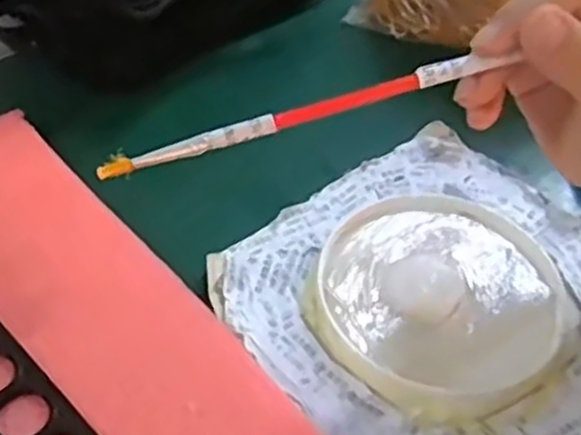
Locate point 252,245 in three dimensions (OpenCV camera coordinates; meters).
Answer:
(-0.020, 0.015, 0.405)

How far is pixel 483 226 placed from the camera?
16.04 inches

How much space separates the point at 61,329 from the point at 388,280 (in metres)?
0.157

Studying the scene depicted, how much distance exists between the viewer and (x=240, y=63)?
19.82 inches

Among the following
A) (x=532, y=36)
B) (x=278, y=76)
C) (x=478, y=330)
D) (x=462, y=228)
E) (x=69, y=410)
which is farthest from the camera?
(x=278, y=76)

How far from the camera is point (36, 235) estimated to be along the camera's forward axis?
388mm

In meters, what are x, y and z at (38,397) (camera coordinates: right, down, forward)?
(-0.109, 0.078, 0.328)

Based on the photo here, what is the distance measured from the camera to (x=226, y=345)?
35.6 centimetres

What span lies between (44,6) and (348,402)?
0.283m

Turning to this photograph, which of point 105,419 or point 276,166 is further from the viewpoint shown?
point 276,166

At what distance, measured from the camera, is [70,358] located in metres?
0.343

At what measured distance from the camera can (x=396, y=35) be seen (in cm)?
54.2

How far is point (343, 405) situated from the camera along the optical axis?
345 millimetres

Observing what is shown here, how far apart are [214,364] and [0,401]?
0.306 ft

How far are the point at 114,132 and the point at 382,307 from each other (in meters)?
0.198

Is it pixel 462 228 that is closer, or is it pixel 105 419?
pixel 105 419

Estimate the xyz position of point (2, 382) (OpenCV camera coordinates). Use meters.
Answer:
(-0.126, 0.072, 0.331)

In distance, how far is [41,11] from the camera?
447mm

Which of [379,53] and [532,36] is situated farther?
[379,53]

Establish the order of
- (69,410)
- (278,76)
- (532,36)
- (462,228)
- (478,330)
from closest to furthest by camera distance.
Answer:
1. (532,36)
2. (69,410)
3. (478,330)
4. (462,228)
5. (278,76)

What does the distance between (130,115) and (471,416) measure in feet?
0.865

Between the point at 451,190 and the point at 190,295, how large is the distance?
16.4 cm

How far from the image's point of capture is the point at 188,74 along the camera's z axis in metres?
0.488
